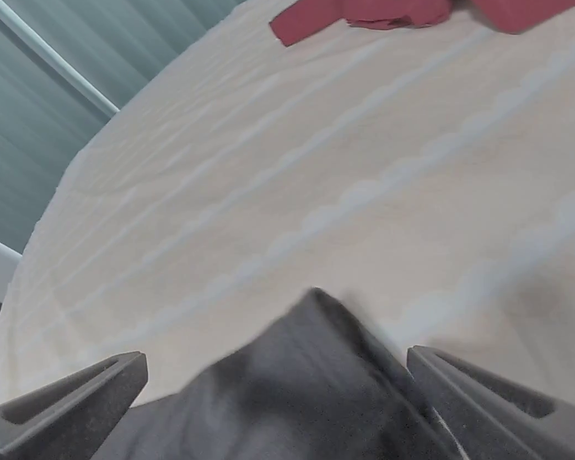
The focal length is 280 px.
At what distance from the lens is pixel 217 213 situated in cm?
23.8

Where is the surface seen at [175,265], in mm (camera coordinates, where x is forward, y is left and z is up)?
(233, 95, -31)

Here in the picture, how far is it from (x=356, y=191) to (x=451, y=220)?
59mm

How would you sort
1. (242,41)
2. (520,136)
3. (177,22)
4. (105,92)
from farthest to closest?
(105,92)
(177,22)
(242,41)
(520,136)

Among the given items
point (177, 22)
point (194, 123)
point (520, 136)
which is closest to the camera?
point (520, 136)

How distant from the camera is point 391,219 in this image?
15.1cm

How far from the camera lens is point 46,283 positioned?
0.43m

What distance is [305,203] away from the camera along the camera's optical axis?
7.49 inches

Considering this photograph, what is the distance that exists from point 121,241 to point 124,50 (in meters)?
1.33

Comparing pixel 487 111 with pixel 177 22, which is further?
pixel 177 22

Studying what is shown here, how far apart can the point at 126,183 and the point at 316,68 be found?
343mm

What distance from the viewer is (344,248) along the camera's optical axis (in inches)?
6.21

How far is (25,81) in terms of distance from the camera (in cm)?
100.5

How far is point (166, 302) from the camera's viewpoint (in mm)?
214

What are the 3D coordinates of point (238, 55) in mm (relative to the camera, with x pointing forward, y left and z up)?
(469, 87, 322)

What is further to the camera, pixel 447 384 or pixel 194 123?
pixel 194 123

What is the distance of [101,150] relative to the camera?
0.76 meters

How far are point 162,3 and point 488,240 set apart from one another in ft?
5.01

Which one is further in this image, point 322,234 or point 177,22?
point 177,22

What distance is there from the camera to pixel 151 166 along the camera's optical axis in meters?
0.39

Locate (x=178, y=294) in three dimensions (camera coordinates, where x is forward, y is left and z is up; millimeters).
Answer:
(211, 85, -51)

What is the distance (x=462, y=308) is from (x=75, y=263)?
48.8 cm

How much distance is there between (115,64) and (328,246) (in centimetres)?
155.4
